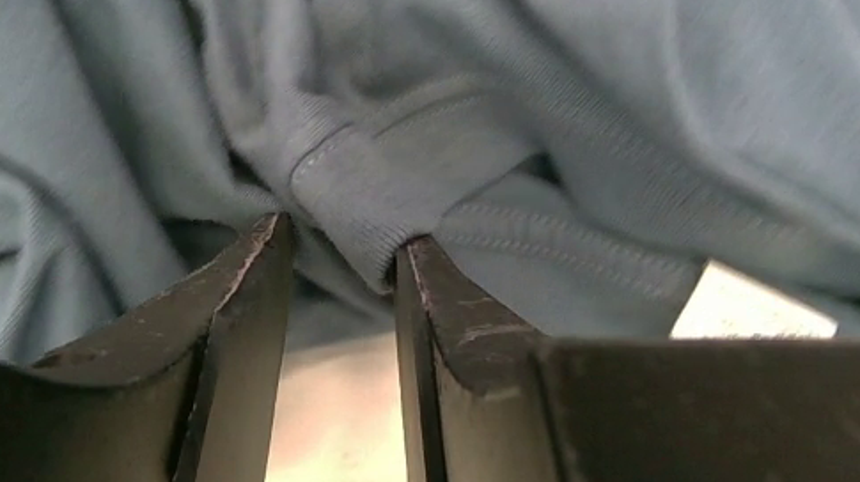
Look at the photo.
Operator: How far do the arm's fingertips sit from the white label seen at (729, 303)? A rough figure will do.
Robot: 0.08 m.
